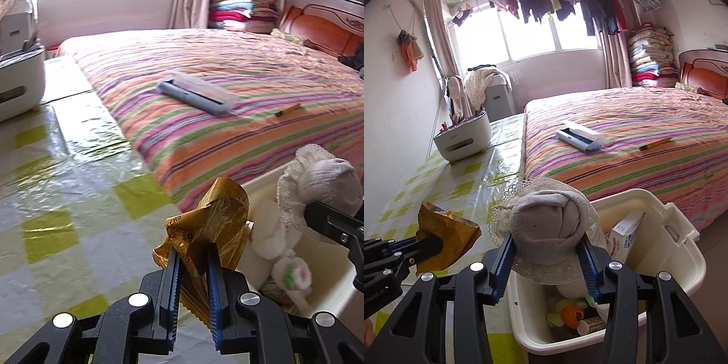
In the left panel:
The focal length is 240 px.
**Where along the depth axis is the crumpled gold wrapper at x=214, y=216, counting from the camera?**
Its depth is about 113 millimetres.

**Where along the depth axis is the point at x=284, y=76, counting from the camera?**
Its depth is about 681 millimetres.

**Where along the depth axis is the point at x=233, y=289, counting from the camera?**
Its depth is about 81 millimetres.

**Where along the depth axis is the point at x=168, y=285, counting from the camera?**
Its depth is about 82 millimetres.

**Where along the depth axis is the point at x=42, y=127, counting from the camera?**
Its depth is about 367 millimetres.

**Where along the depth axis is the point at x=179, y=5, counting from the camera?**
Its depth is about 2274 millimetres.

